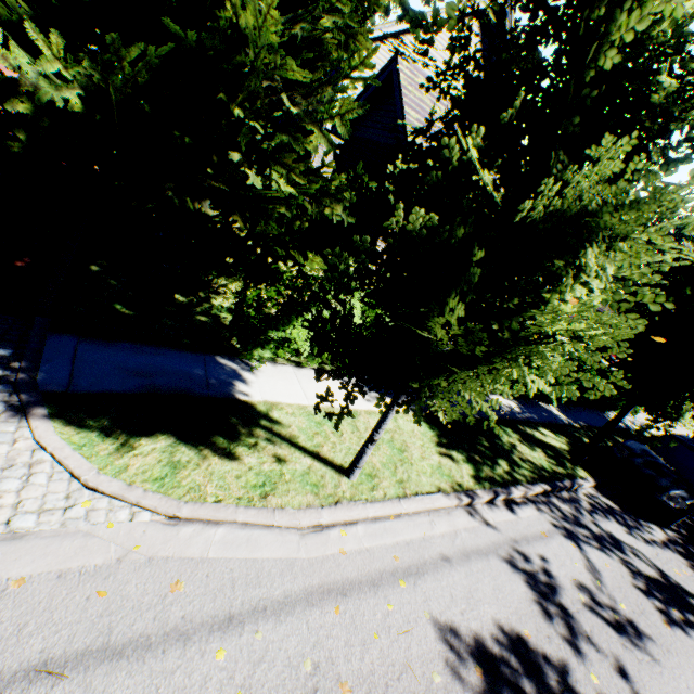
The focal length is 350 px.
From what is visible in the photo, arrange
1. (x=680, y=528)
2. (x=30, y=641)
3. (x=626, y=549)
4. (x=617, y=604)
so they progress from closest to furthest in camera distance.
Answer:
(x=30, y=641) < (x=617, y=604) < (x=626, y=549) < (x=680, y=528)

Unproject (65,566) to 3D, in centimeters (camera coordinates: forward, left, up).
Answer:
(284, 230, -180)

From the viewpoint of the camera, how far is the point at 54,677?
233 cm

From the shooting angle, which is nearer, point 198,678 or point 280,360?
point 198,678

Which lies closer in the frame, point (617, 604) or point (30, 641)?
point (30, 641)

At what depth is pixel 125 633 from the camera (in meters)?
2.66

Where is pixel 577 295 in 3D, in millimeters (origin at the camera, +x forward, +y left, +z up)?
(2752, -1827, 408)

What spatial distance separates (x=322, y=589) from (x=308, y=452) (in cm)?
176

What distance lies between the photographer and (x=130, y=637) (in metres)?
2.65

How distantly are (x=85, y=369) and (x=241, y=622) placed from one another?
3623mm

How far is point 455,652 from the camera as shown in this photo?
3.66m

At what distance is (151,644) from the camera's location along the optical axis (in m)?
2.67

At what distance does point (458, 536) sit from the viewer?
5098 millimetres

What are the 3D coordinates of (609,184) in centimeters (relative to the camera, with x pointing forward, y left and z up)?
(286, -216, 133)

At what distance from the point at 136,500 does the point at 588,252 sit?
4.78 metres

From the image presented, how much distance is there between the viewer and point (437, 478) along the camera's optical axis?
5848 mm

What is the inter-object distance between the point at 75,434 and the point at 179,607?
2.13 meters

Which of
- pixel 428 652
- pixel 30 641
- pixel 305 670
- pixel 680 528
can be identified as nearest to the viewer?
pixel 30 641

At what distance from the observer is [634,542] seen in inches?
279

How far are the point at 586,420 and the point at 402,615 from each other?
39.5ft

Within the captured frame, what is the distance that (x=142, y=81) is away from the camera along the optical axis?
3.60 metres

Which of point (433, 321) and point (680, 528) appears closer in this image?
point (433, 321)

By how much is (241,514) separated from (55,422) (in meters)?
2.24
